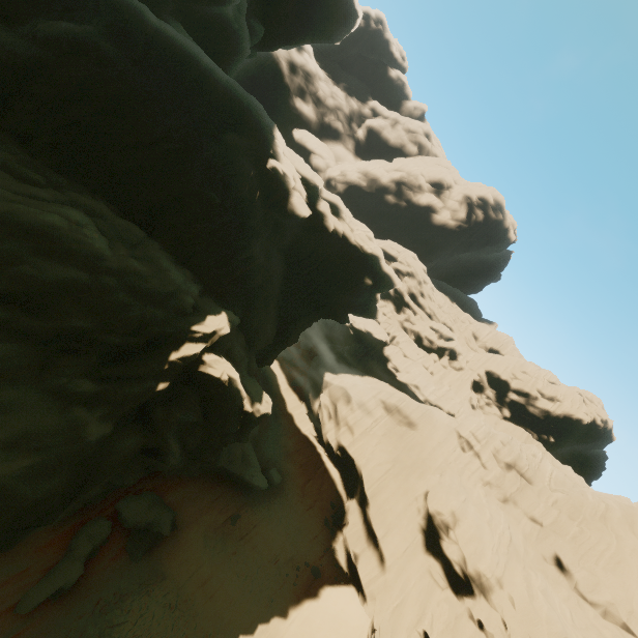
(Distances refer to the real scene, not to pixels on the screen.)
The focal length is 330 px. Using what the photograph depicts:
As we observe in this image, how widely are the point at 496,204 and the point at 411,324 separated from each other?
45183mm

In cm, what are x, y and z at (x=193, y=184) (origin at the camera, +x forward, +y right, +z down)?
(1886, -716, -767)

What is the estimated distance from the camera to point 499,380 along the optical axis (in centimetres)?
4615

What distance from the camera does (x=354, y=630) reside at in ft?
69.2

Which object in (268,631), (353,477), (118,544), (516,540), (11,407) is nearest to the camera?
(11,407)

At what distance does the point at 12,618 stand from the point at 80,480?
6.38 meters

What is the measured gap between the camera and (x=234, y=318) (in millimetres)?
18237

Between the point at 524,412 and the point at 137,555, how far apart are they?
150 ft

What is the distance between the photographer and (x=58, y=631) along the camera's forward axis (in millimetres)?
13592

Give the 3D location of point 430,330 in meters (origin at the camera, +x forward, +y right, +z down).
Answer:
(50.05, 16.87, 1.76)

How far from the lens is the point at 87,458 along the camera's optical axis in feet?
38.3

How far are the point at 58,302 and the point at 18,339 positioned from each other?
1685mm

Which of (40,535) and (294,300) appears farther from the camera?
(294,300)

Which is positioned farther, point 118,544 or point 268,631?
point 268,631

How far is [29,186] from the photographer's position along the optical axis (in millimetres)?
13390

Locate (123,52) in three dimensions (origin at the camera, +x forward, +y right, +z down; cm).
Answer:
(1557, -922, -1262)

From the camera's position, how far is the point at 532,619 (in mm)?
19364

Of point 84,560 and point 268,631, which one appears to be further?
point 268,631

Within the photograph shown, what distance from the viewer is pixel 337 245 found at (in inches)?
1048

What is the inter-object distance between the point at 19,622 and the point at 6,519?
23.0 feet

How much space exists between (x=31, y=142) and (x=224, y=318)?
1122 centimetres

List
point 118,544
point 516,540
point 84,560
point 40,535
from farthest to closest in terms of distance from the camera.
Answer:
point 516,540 > point 118,544 > point 84,560 > point 40,535

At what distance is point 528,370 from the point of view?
4743 centimetres
